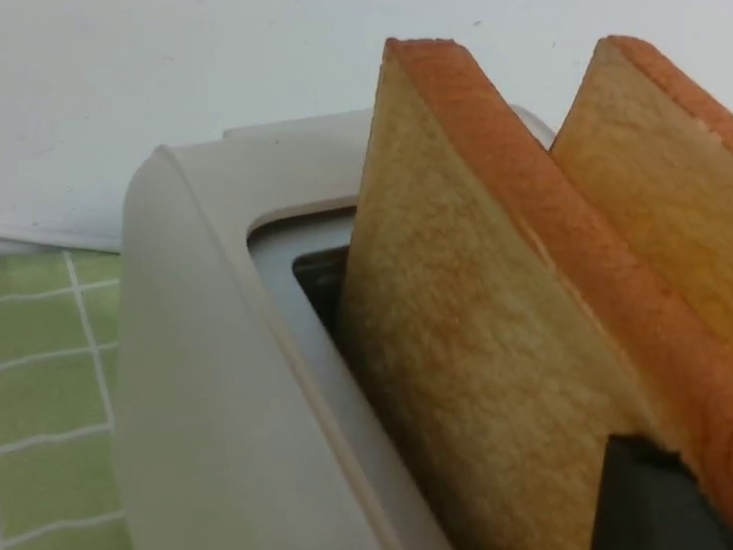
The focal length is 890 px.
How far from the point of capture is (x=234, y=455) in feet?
0.537

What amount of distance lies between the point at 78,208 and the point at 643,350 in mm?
320

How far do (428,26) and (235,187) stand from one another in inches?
8.85

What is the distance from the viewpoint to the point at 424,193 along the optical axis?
0.454 feet

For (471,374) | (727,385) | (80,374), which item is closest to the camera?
(727,385)

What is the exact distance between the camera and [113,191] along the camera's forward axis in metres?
0.381

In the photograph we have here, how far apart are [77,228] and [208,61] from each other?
9.6 centimetres

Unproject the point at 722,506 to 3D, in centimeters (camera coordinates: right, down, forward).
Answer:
(3.6, 2.4, 9.2)

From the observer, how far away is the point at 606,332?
104mm

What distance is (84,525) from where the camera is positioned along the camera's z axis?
30.2 centimetres

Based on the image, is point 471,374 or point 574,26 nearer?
point 471,374

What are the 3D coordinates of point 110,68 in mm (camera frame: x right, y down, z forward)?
(-97, -79, 340)

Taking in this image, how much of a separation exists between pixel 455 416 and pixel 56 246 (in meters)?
0.289

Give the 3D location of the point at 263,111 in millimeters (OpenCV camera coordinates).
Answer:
(-44, -69, 379)

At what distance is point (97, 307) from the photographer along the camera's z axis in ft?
1.221

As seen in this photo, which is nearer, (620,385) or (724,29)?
(620,385)

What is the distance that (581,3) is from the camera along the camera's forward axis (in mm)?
407

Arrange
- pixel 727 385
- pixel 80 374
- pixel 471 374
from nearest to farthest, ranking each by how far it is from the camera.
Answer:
pixel 727 385 → pixel 471 374 → pixel 80 374

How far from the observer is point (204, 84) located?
360 millimetres

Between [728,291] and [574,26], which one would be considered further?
[574,26]

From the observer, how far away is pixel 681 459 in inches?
3.75

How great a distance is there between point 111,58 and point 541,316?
26.6cm
